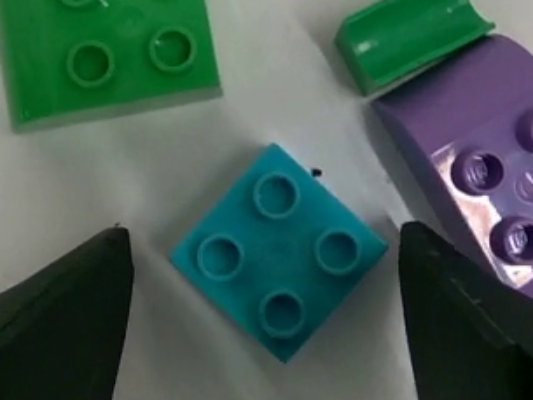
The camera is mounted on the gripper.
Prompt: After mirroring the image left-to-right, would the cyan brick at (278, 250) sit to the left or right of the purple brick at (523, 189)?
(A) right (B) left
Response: (A)

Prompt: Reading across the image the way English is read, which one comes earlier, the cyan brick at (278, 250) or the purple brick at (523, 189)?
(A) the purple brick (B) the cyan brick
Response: (B)

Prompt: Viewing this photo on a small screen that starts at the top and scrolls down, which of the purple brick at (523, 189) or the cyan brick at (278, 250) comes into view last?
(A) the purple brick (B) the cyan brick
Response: (B)

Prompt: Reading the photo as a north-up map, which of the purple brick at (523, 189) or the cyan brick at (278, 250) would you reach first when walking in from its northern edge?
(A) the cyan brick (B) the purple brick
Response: (B)

